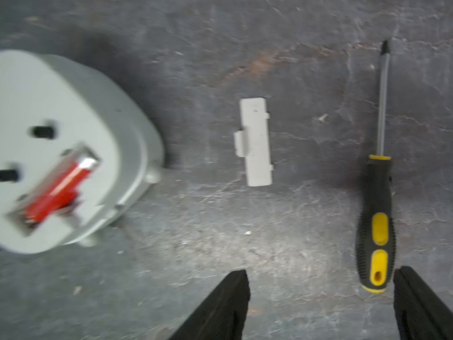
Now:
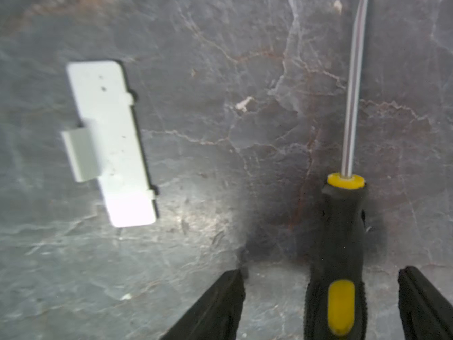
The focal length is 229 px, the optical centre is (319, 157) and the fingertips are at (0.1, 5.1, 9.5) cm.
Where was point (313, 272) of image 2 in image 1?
[361, 214]
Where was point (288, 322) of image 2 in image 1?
[343, 258]
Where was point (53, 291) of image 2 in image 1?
[209, 227]
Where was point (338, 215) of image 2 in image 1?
[376, 175]
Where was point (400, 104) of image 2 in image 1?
[408, 116]
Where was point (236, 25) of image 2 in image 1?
[321, 78]
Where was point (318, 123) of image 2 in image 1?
[362, 127]
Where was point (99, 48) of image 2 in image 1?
[255, 91]
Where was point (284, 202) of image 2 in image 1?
[342, 174]
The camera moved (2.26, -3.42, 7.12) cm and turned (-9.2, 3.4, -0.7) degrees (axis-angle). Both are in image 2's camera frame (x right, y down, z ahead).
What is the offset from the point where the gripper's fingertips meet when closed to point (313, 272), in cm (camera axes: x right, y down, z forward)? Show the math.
Same point in image 1: (361, 214)
Lens distortion: small
Without the rotation = (361, 214) rotated by (9.2, -3.4, 0.7) degrees = (346, 176)
Shift in y = 176 - 272 = -96 px
Pixels from centre = 176 - 157 = 19 px
Depth = (focal length * move down - pixels from centre * move ahead) / shift = (229 * (-3.42) - 19 * 7.12) / (-96) = (-783.18 - 135.28) / (-96) = -918.46 / (-96) = 9.6 cm
Right of the camera: about -0.3 cm
Down from the camera: about 4.5 cm
From the fingertips = (right, down, depth) - fingertips = (-0.3, 4.5, 9.6) - (0.1, 5.1, 9.5) = (-0.4, -0.6, 0.1) cm
Would closing now pinch that exact spot? yes
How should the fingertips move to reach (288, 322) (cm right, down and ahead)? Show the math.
Same point in image 1: (343, 258)
Lens distortion: small
Without the rotation = (343, 258) rotated by (9.2, -3.4, 0.7) degrees = (327, 217)
Shift in y = 217 - 322 = -105 px
Pixels from centre = 217 - 157 = 60 px
Depth = (focal length * move down - pixels from centre * move ahead) / shift = (229 * (-3.42) - 60 * 7.12) / (-105) = (-783.18 - 427.2) / (-105) = -1210.38 / (-105) = 11.5 cm
Right of the camera: about -1.6 cm
Down from the camera: about 7.8 cm
From the fingertips = (right, down, depth) - fingertips = (-1.6, 7.8, 11.5) - (0.1, 5.1, 9.5) = (-1.7, 2.7, 2.0) cm
Would closing now pinch that exact spot? no
